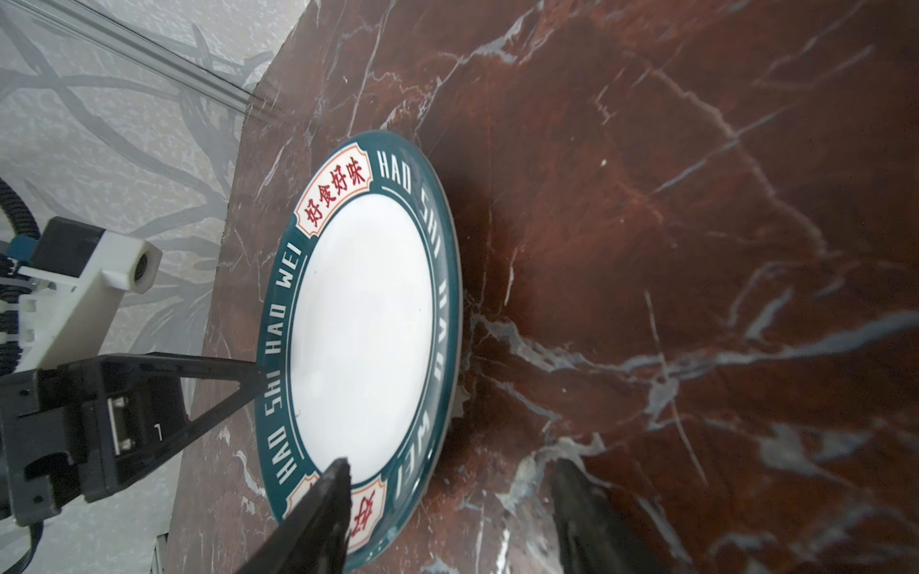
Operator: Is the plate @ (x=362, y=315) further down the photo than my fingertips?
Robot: No.
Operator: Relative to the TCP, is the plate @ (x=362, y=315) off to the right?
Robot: No.
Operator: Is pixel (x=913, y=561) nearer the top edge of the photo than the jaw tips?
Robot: No.
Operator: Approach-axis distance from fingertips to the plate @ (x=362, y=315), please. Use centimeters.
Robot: 9.1 cm.
